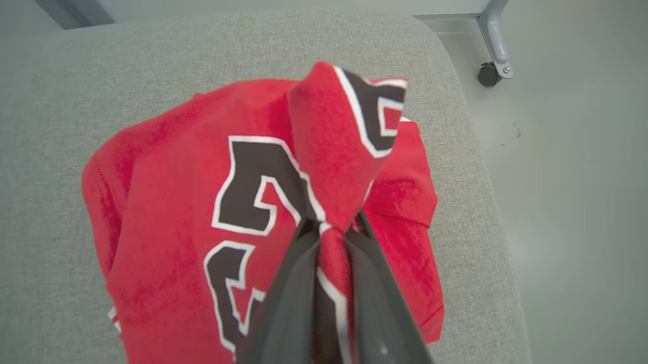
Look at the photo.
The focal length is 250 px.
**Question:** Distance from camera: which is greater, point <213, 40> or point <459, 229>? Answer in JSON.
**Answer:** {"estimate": "point <213, 40>"}

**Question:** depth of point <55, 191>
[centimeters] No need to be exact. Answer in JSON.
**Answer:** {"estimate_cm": 18}

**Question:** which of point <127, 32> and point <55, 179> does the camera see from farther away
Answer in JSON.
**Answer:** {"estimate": "point <127, 32>"}

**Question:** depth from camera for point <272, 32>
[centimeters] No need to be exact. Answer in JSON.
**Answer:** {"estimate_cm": 24}

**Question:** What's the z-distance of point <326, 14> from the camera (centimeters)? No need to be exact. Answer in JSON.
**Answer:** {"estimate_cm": 26}

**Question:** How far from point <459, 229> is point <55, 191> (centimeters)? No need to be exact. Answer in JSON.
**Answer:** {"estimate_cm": 30}

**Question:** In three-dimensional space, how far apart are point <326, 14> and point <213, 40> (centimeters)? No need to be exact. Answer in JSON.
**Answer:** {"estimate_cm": 12}

